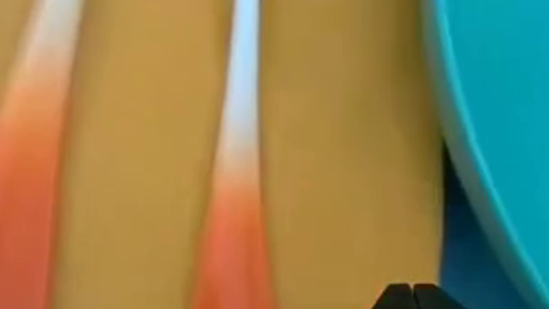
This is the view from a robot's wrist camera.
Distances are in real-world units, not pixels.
Between point [136, 230] and point [340, 194], the distance is 45 mm.
The depth at point [405, 239] is 135 mm.
distance from point [412, 210] to point [232, 20] is roughly 62 mm
Point [340, 194] lies at roughly 135 mm from the camera.
